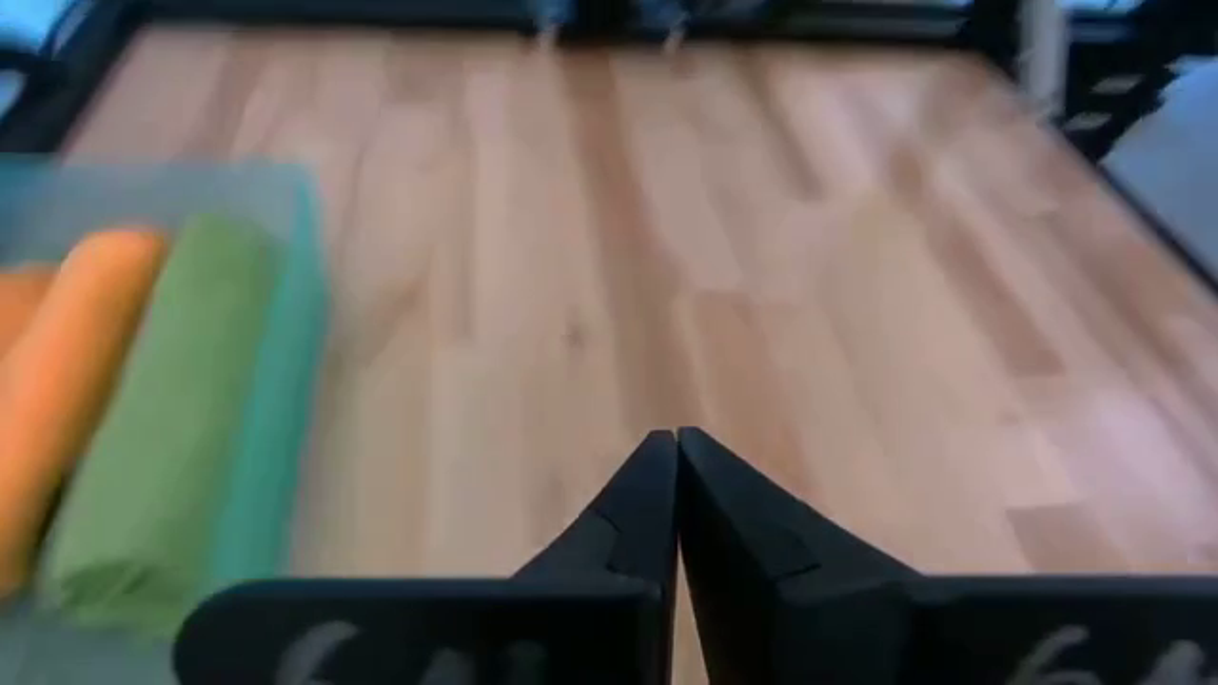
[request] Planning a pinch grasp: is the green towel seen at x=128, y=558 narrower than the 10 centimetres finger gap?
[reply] yes
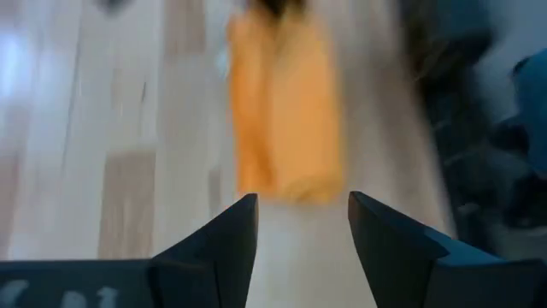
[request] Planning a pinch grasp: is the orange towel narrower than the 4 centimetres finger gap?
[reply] no
